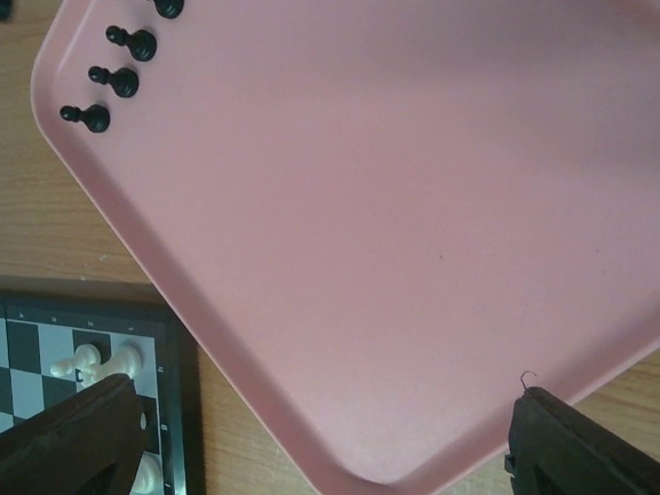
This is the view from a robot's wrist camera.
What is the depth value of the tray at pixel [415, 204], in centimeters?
Roughly 18.4 centimeters from the viewpoint.

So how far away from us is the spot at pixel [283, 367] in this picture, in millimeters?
Somewhere near 217 millimeters.

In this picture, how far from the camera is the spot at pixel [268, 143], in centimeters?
Close to 21.0 centimeters.

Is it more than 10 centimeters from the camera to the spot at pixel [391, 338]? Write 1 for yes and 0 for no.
1

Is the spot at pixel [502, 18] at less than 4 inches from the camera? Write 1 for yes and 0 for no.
0

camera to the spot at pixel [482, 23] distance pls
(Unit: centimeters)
I'd say 16.8 centimeters.

